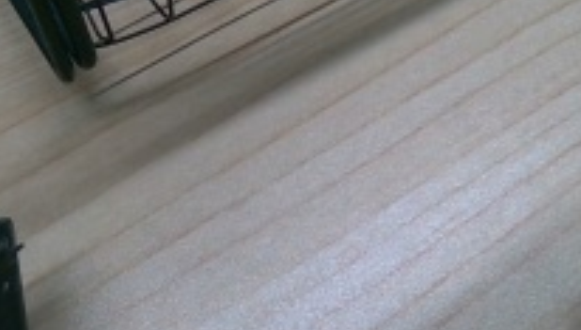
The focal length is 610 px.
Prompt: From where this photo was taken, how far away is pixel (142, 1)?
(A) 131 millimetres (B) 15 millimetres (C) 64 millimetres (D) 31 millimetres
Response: (A)

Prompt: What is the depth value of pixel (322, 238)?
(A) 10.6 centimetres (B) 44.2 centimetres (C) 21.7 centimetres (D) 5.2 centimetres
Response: (A)

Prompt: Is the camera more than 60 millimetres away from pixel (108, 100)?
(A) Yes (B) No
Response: (A)

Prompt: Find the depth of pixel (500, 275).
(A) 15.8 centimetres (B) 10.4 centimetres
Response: (B)

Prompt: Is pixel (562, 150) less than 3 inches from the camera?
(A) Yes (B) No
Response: (B)

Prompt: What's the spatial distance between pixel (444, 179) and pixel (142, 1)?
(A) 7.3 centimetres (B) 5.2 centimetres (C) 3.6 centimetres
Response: (A)

